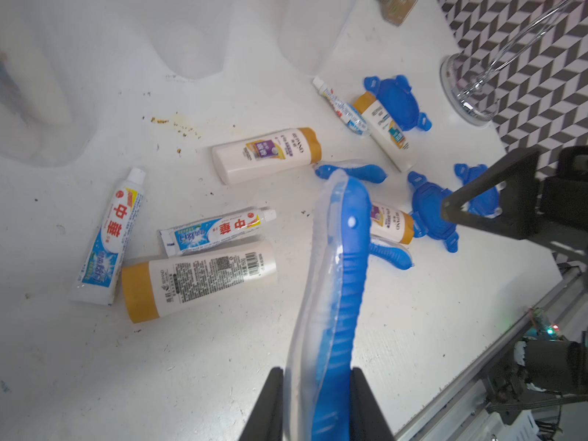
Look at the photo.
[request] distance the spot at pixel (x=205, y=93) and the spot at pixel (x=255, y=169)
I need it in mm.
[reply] approx. 110 millimeters
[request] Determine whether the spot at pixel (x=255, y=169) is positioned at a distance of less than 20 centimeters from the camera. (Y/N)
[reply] N
